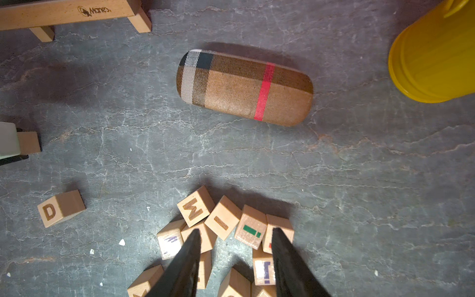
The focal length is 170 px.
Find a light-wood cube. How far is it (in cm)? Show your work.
Pixel: (65, 205)
Edge pixels: (56, 195), (66, 220)
Size in pixels = √((66 − 56)² + (220 − 195)²) = 27 px
Physical size ≈ 3.3 cm
Depth = focal length × physical size / size in pixels = 170 × 3.3 / 27 = 20.8 cm
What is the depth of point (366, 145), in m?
0.203
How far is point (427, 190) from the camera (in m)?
0.194
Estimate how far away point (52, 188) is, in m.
0.250
